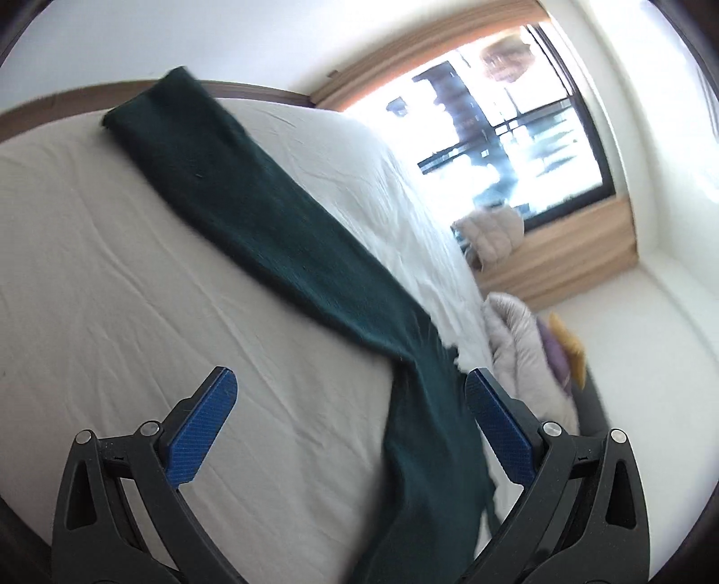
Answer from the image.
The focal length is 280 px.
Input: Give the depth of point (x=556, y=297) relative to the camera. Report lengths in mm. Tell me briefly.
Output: Relative to the camera, point (x=556, y=297) sits at a depth of 2266mm.
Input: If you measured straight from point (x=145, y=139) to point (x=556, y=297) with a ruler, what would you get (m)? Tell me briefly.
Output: The distance separating point (x=145, y=139) and point (x=556, y=297) is roughly 3.089m.
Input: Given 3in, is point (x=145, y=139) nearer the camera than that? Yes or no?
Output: no
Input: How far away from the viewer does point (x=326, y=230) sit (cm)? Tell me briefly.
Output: Point (x=326, y=230) sits 28.0cm from the camera.
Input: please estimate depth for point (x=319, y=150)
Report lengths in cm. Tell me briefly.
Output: In camera coordinates, point (x=319, y=150) has a depth of 34.3cm.
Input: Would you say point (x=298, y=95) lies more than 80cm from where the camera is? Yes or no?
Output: yes
